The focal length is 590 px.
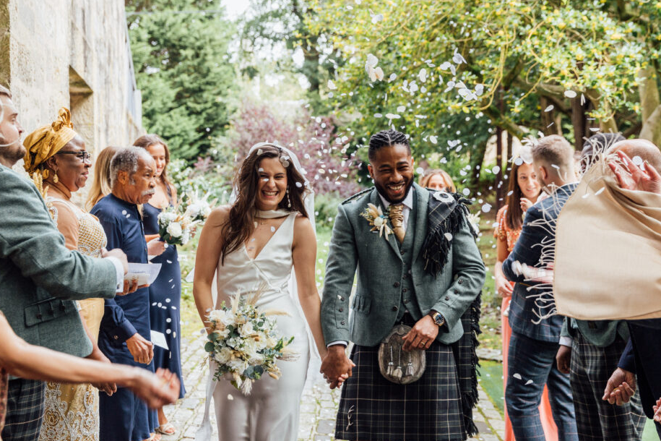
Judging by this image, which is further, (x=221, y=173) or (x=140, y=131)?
(x=221, y=173)

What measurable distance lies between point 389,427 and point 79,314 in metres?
1.92

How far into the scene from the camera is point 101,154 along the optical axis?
478cm

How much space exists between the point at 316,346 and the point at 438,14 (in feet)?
23.1

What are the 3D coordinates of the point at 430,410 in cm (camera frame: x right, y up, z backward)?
(59, -112, -353)

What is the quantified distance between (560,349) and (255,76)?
26.8 metres

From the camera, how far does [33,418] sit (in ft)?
8.18

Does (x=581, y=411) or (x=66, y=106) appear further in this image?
(x=66, y=106)

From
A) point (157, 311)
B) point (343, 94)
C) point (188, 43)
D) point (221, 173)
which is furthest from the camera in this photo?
point (188, 43)

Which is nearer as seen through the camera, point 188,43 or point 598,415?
point 598,415

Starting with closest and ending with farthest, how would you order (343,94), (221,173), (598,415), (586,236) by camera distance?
(586,236), (598,415), (343,94), (221,173)

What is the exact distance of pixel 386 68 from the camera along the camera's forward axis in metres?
12.0

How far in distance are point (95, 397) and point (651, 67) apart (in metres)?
9.27

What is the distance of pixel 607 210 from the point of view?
107 inches

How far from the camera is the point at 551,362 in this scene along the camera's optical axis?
13.4ft

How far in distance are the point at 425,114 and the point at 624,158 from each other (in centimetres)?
793

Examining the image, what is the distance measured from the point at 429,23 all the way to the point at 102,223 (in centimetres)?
692

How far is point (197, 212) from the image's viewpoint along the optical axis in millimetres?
5219

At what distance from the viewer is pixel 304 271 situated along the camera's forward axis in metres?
3.55

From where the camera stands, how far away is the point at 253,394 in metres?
3.29

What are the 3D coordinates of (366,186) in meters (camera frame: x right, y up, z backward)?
(1.25, 1.19, -20.65)

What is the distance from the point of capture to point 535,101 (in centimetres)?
1255

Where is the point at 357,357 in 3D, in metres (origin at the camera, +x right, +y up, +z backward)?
(0.16, -0.84, -3.66)
